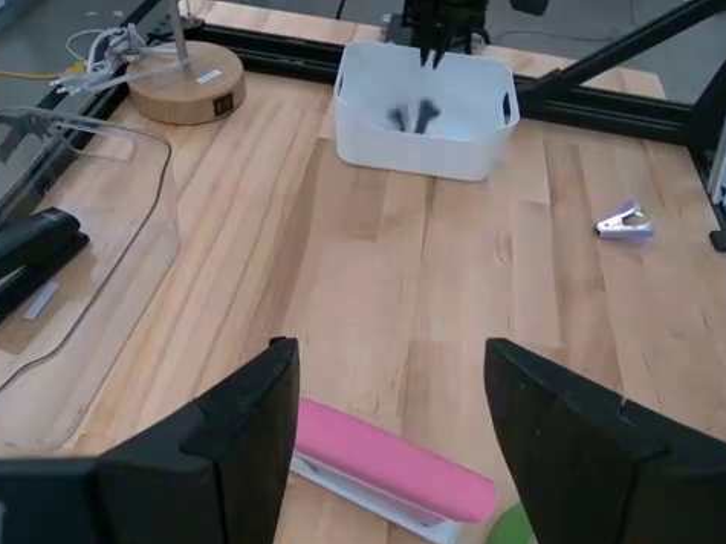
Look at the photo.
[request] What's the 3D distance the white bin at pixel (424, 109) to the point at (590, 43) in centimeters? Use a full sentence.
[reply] The distance of the white bin at pixel (424, 109) from the point at (590, 43) is about 261.5 cm.
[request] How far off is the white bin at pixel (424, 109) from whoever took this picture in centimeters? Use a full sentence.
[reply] The scene depth at the white bin at pixel (424, 109) is 62.4 cm.
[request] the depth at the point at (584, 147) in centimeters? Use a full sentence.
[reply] As far as I can tell, the point at (584, 147) is 63.9 cm from the camera.
